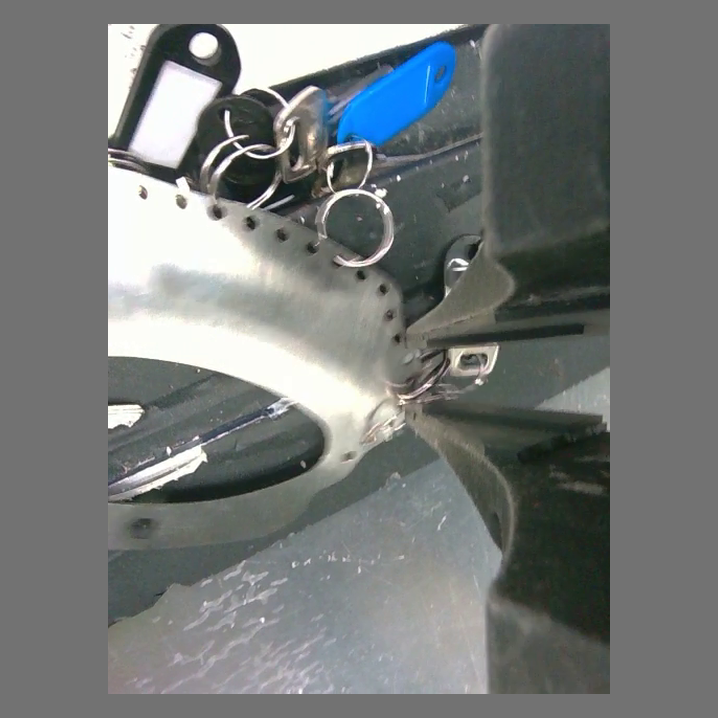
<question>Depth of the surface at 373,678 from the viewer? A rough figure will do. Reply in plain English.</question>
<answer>Approximately 26 centimeters.</answer>
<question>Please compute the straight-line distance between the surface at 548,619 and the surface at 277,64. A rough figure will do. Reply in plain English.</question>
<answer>~13 centimeters</answer>
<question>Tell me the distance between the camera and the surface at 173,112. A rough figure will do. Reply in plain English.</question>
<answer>10 centimeters, roughly.</answer>
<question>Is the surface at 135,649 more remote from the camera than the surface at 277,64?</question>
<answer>yes</answer>
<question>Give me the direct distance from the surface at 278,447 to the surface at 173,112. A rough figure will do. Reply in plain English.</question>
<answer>roughly 11 centimeters</answer>
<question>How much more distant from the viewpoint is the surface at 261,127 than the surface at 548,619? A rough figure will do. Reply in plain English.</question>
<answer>Approximately 8 centimeters.</answer>
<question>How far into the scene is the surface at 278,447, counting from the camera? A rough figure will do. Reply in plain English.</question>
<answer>It's 16 centimeters away.</answer>
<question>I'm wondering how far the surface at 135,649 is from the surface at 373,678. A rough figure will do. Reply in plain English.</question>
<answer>About 15 centimeters apart.</answer>
